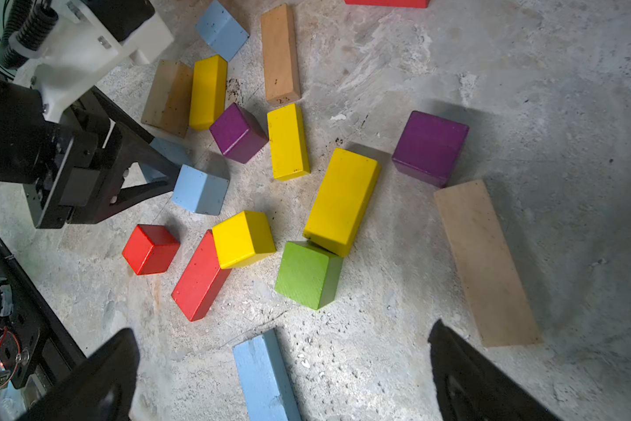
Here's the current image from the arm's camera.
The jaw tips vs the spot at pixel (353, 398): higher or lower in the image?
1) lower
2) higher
2)

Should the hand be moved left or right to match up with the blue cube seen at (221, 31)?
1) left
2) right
1)

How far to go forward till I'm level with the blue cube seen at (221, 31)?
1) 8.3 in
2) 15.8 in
1)

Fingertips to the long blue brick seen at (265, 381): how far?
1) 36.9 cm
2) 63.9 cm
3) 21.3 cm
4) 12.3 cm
4)

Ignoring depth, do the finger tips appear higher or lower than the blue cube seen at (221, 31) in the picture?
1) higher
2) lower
2)

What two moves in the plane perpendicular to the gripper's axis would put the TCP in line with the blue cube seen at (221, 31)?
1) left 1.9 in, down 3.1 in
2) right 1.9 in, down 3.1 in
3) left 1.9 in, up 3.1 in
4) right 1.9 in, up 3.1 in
3)

